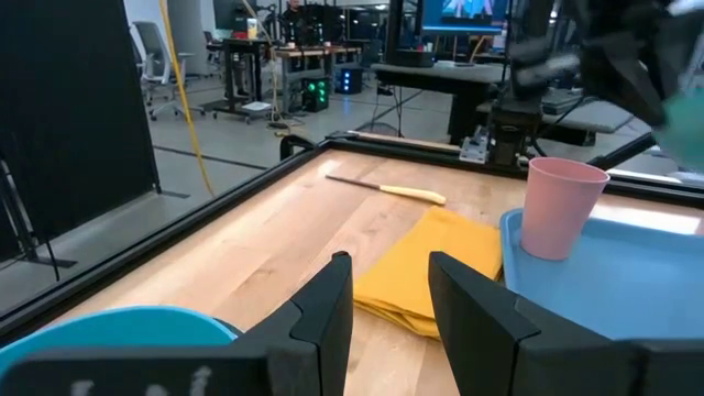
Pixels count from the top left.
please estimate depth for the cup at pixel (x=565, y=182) 37.4 cm.
